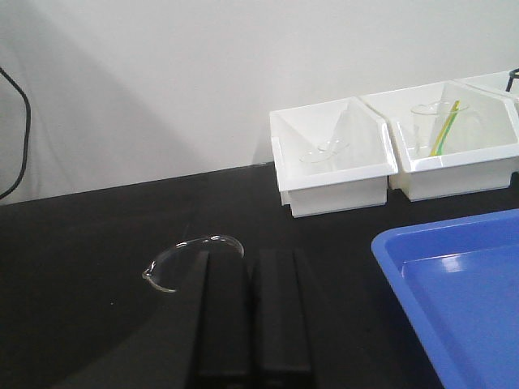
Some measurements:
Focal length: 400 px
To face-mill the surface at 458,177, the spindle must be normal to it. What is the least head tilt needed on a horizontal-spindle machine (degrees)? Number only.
10
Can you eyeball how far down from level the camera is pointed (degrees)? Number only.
23
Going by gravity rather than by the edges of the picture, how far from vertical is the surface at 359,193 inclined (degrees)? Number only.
11
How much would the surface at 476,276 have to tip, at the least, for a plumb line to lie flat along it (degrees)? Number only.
89
